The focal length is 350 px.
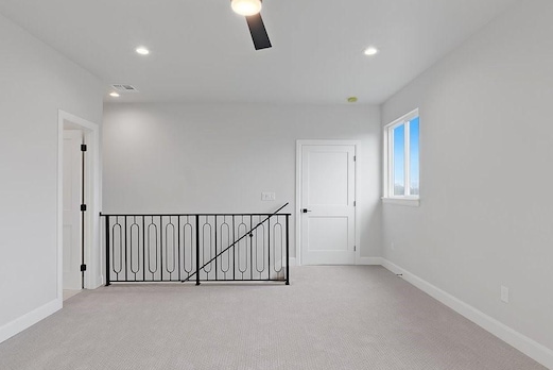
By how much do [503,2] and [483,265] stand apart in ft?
6.93

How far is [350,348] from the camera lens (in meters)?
2.64

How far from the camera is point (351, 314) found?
3.41 meters

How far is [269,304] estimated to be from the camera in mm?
3730

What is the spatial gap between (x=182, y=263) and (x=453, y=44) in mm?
4778

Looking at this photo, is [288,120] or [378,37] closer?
[378,37]

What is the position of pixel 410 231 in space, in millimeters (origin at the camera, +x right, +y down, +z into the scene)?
(1767, 613, 4603)

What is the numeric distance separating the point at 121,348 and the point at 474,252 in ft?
10.2

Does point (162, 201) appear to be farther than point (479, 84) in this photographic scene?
Yes

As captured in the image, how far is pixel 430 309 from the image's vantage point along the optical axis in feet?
11.5

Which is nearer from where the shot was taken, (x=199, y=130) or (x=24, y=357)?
(x=24, y=357)

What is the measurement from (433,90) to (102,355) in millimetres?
4105

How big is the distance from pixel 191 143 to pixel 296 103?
1.81 metres

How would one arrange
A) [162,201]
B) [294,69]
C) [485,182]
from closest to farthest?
[485,182]
[294,69]
[162,201]

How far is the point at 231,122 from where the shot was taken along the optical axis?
224 inches

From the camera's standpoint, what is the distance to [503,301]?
2.79m

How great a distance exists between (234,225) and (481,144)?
3.70 metres

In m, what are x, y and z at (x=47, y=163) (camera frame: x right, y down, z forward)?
(-2.21, -0.21, 3.36)

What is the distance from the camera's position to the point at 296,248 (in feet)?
18.7

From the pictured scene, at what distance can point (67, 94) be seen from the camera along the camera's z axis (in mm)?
3741

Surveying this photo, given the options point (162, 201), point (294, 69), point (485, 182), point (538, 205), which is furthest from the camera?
point (162, 201)

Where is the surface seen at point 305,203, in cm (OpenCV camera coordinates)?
(47, 31, 571)

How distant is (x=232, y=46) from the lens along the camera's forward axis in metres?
3.44
